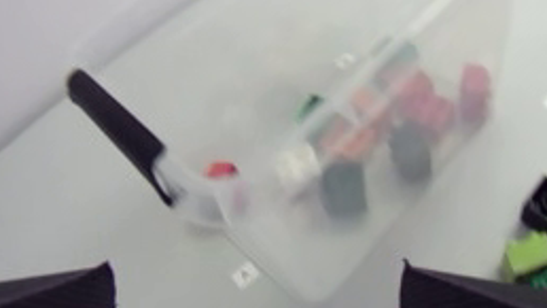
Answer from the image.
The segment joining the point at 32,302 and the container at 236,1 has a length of 30.5 centimetres.
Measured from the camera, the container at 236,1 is 34.2 centimetres away.
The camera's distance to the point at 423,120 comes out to 27.5 centimetres.
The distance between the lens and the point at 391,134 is 25.4 centimetres.
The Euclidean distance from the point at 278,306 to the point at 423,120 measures 16.3 centimetres.
